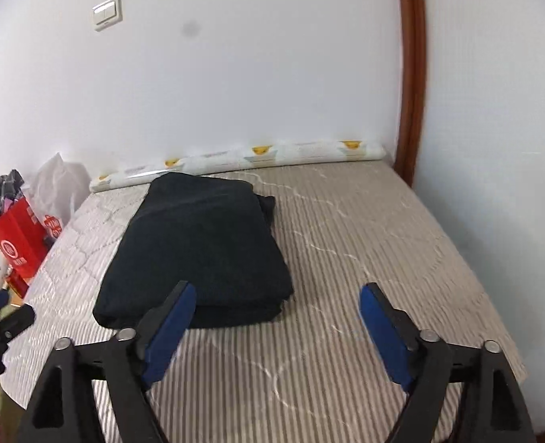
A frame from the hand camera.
what depth is point (232, 321) at
About 30 cm

Where in the image do you see the dark cloth, and how far from the camera (in cm)? If it isn't there, say 'null'.
(197, 251), 32 cm

For the log: distance between point (117, 315) and point (320, 415)?
About 27 cm

